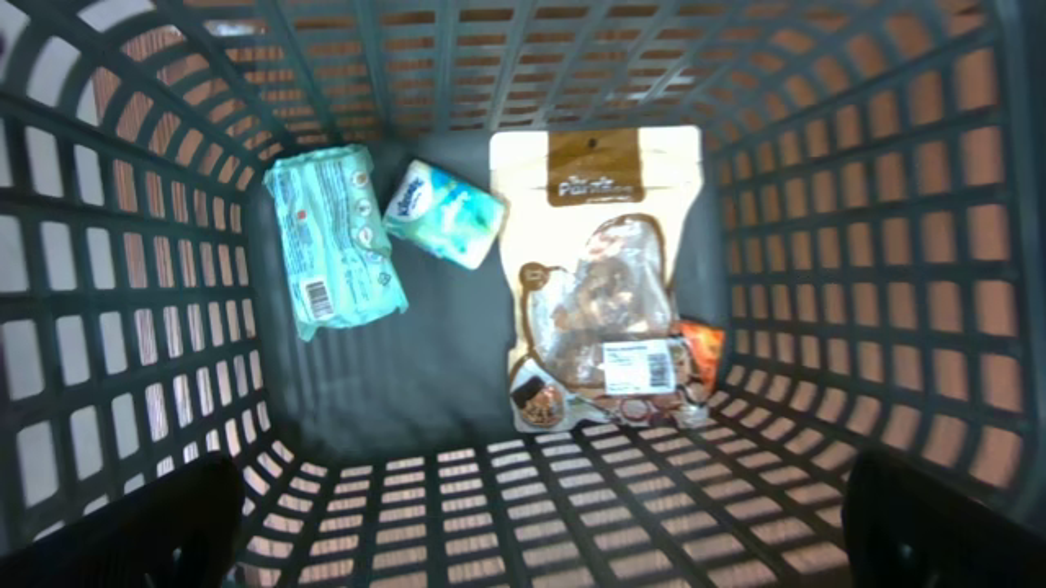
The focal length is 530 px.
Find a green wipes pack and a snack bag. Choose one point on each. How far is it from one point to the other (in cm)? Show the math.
Green wipes pack: at (344, 280), depth ~ 36.7 cm
Snack bag: at (597, 187), depth ~ 38.7 cm
Offset in the image plane ~ 19.1 cm
Depth offset = 38.7 - 36.7 = 2.0 cm
Total distance = sqrt(offset in the image plane**2 + depth offset**2) = sqrt(19.1**2 + 2.0**2) = 19.2 cm
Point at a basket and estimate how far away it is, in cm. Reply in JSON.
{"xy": [862, 253], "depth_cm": 30.7}
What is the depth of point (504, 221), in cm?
39.7
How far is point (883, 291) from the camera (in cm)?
29.6
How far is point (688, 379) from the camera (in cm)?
38.1
